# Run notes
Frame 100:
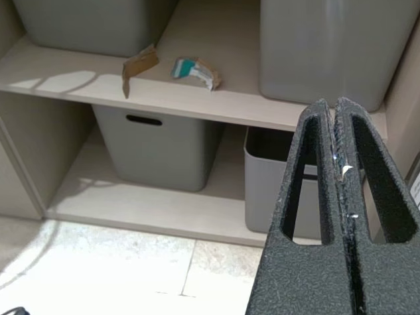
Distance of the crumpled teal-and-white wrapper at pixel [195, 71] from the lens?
80.0cm
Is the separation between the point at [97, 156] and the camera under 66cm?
no
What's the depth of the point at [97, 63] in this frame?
82.9cm
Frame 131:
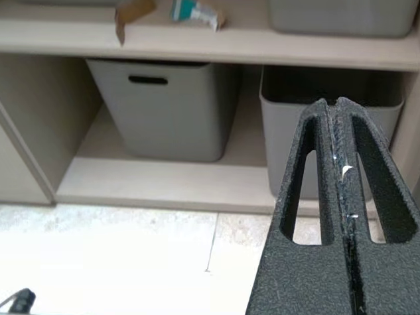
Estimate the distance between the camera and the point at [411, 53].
59.7cm
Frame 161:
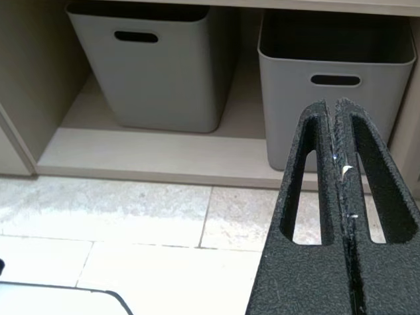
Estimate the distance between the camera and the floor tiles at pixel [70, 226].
87.7cm
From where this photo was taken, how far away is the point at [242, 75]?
102.5cm
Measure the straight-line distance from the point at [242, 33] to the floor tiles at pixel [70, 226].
57.4cm
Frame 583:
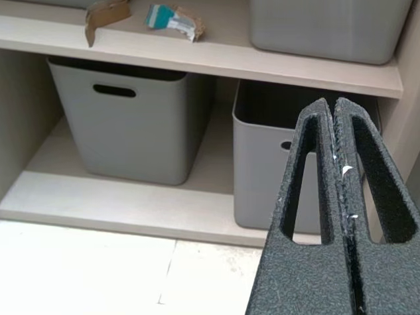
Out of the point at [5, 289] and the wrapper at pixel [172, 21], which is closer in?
the wrapper at pixel [172, 21]
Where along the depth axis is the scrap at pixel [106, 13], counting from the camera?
68.2cm
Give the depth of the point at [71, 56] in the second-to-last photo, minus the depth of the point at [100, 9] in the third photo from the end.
27.0cm
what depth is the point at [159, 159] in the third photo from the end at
103.7cm
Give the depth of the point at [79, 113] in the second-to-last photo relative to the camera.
101.4cm
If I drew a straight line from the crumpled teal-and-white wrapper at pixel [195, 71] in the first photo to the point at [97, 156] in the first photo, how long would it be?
48.8cm
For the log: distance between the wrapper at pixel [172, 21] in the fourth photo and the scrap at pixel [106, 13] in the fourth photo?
9.7cm
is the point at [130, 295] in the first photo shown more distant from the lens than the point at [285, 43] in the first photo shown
yes
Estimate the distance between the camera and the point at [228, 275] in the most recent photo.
85.2cm
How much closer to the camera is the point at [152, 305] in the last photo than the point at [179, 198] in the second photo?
14.7cm
